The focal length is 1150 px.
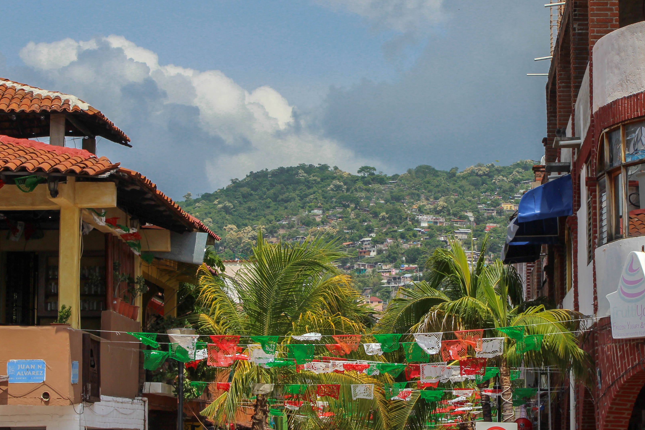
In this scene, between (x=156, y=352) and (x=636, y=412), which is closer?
(x=156, y=352)

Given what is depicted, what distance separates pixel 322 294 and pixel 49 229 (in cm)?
567

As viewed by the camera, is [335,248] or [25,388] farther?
[335,248]

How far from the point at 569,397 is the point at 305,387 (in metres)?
6.10

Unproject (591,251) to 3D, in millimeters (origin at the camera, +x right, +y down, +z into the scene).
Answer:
(4649, 641, 19759)

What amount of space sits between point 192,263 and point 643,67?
12468mm

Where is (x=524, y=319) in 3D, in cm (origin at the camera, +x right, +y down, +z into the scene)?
(345, 179, 1964)

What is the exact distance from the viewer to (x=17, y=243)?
2341 centimetres

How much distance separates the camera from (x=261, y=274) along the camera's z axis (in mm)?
23407

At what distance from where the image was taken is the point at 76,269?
19.0 m

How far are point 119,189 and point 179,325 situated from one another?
7.00 m

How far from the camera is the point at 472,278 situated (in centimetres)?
2403

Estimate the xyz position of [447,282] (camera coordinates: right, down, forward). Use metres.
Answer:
(2.85, 1.54, 26.27)

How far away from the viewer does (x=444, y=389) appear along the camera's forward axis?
23021mm

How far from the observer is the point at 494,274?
91.0 feet

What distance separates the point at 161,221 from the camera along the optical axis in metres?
24.6

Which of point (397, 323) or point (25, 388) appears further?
point (397, 323)

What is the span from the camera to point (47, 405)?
18620mm

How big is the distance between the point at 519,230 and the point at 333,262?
427 cm

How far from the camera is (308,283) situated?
933 inches

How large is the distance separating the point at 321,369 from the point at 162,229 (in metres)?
5.64
